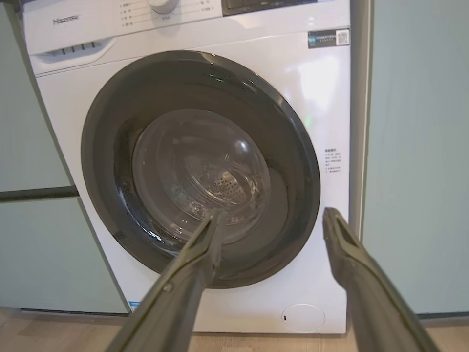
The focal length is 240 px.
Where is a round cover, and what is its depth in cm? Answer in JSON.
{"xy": [303, 318], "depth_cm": 61.8}
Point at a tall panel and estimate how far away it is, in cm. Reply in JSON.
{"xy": [449, 146], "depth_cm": 46.3}
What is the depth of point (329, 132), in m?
0.451
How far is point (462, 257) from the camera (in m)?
0.545
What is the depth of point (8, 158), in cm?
53.0
